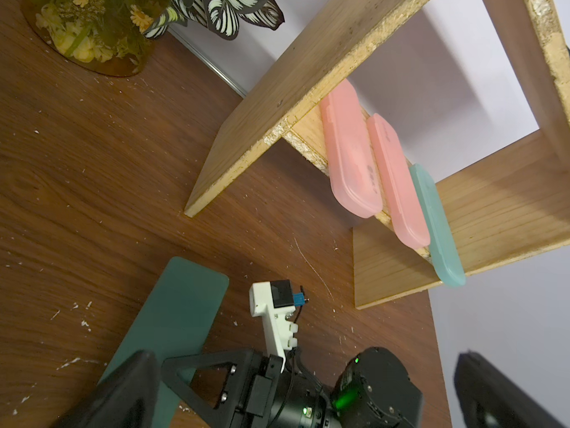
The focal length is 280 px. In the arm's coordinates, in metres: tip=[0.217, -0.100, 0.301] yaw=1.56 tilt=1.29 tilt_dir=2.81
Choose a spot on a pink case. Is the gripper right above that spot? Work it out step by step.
Pink case: pixel (409, 223)
Spot straight below the gripper: (75, 411)
Error right in the image ≈ 0.232 m
Error up in the image ≈ 0.187 m
Image right, in the arm's axes = (cos(yaw), sin(yaw)) = (cos(1.56), sin(1.56)) = (0.011, 1.000)
Image up, in the arm's axes = (-sin(yaw), cos(yaw)) = (-1.000, 0.011)
Move = error right * image right + error up * image up = 0.232 * (0.011, 1.000) + 0.187 * (-1.000, 0.011) = (-0.184, 0.234) m
Goal = tip + move = (0.217, -0.100) + (-0.184, 0.234) = (0.033, 0.134) m
Length of the move = sqrt((-0.184)^2 + 0.234^2) = 0.298 m
Lined up (within 0.02 m)? 0.298 >= 0.02, so no
